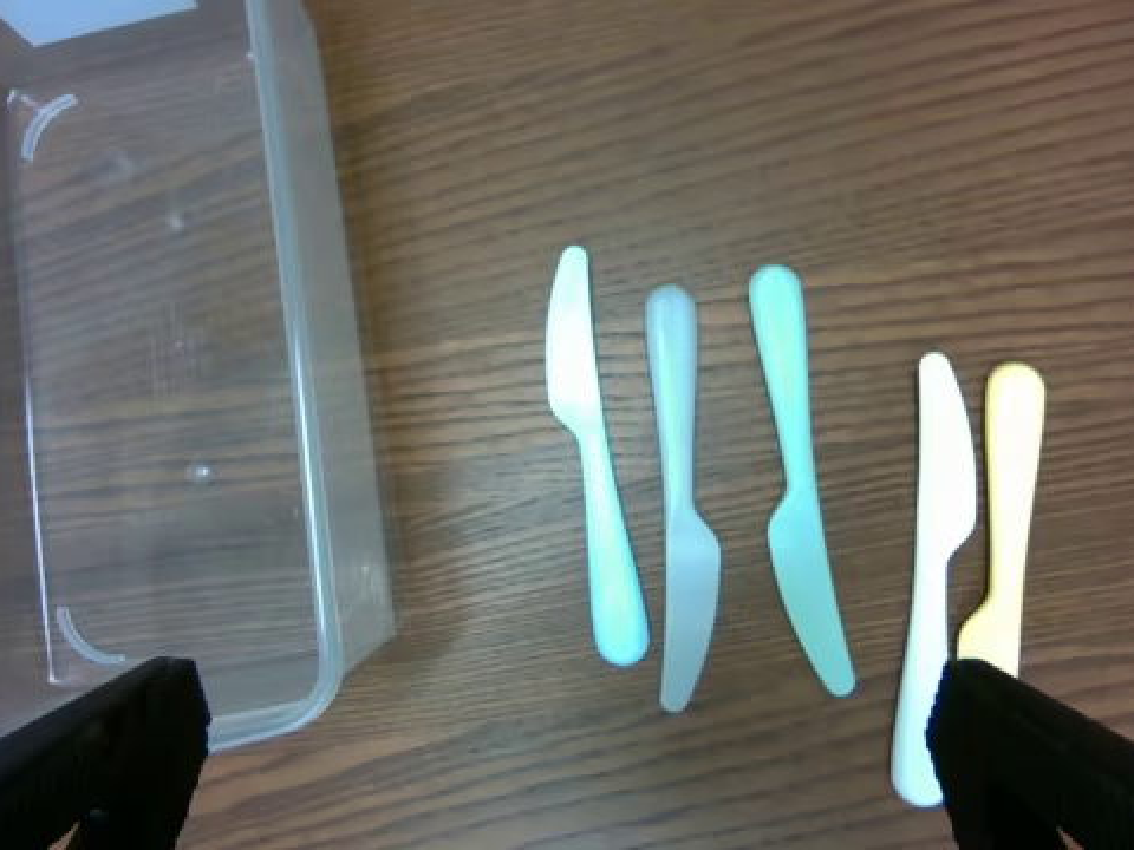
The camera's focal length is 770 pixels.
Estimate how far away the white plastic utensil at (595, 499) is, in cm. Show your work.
Physical span ~ 17.1 cm
Endpoints: (557, 265), (623, 664)
Span in pixels = sqrt((623 - 557)**2 + (664 - 265)**2) = 404 px
Depth = focal length * physical span / span in pixels = 770 * 17.1 / 404 = 32.6 cm
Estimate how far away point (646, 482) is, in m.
0.322
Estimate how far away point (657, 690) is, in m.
0.311
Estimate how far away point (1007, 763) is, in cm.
7.9
